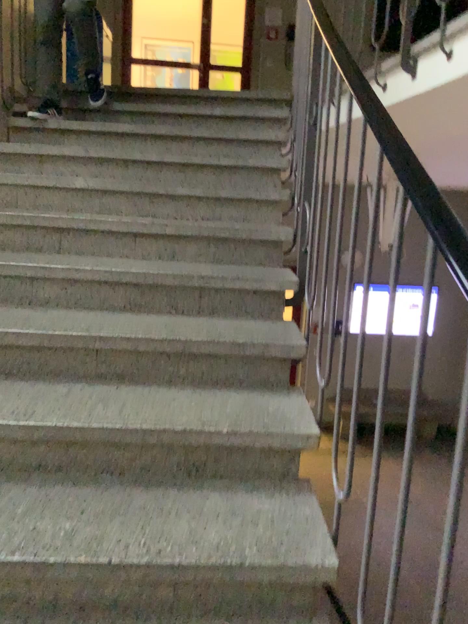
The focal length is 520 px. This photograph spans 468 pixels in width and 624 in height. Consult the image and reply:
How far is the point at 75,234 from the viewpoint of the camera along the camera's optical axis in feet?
7.26

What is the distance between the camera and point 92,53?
116 inches

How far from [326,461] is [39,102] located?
2.64 meters

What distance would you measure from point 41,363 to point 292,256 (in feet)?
3.05

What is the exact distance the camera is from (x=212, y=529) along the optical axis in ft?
3.82

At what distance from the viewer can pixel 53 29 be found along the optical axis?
2.88m

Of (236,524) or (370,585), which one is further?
(236,524)

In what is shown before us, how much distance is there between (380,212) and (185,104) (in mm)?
2607

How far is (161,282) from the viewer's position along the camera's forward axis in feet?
6.08

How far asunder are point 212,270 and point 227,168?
982 millimetres

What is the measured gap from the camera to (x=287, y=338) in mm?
1751

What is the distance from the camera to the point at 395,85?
2506mm

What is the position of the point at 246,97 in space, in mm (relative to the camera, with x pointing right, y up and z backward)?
(85, 1352, -3371)

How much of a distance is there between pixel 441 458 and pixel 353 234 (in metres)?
0.56

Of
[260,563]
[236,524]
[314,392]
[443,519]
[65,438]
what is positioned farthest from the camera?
[314,392]

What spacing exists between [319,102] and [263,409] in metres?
0.96

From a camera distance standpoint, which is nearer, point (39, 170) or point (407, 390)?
point (407, 390)

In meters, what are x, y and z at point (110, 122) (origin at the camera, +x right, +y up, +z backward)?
(-0.72, 1.07, -3.03)

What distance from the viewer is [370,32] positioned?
2736 mm

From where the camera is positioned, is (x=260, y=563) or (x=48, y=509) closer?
(x=260, y=563)

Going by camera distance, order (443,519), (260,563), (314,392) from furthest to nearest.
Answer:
1. (314,392)
2. (260,563)
3. (443,519)

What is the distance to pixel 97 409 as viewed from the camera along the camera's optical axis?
142 centimetres

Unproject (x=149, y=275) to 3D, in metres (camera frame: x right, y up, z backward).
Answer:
(-0.30, 0.11, -1.86)
